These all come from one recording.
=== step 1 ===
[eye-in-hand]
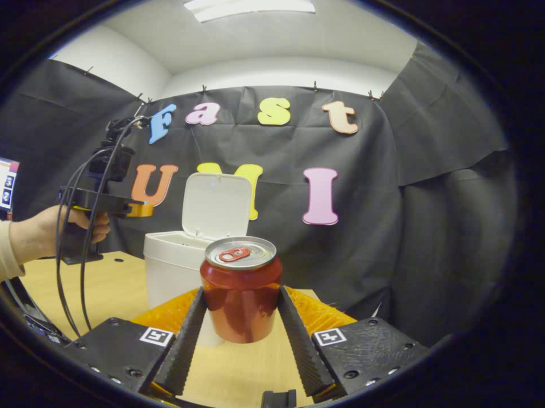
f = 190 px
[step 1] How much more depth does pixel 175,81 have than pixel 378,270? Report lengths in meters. 0.458 metres
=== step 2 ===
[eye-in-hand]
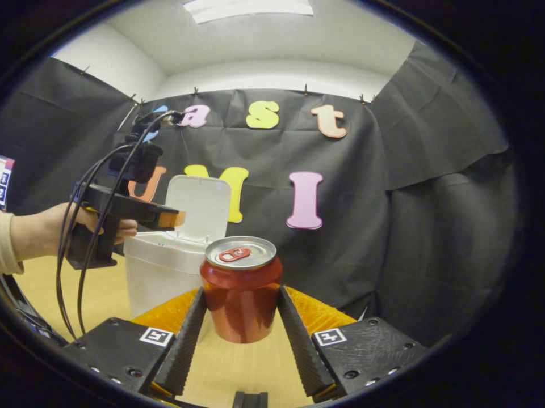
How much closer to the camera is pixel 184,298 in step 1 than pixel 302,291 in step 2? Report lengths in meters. 0.687 metres
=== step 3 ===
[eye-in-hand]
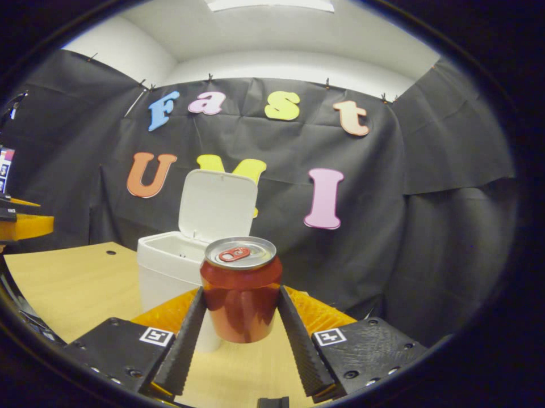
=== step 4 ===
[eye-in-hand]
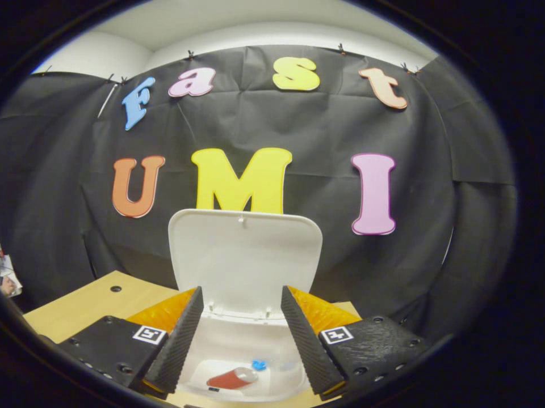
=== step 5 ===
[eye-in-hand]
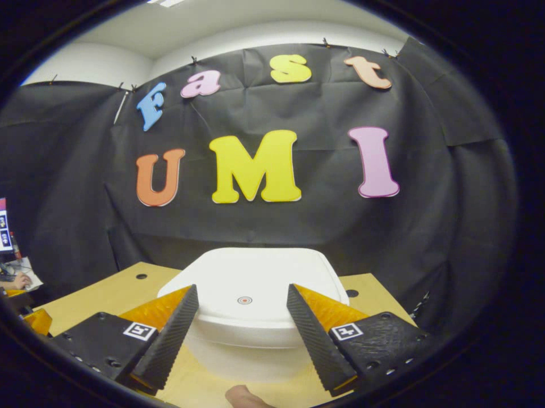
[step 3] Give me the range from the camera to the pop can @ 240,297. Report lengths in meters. 0.099 metres
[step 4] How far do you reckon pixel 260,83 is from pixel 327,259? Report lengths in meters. 0.792 metres
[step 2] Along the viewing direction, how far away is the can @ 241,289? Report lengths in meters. 0.101 metres
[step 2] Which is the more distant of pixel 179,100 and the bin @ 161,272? pixel 179,100
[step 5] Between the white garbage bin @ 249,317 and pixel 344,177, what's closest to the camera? the white garbage bin @ 249,317
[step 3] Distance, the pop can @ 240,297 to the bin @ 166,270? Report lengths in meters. 0.225 metres
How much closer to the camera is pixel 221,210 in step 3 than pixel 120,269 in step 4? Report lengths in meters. 0.181 metres
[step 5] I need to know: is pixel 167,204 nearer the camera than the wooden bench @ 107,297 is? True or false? false
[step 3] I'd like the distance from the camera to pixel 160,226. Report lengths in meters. 0.799 metres
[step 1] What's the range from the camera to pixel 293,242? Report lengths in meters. 0.820 metres
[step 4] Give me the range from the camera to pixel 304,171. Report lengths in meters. 0.583 metres
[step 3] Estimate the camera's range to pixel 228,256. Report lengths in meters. 0.115 metres
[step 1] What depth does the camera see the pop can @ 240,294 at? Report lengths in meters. 0.100 metres
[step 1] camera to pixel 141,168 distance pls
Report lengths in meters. 0.910 metres
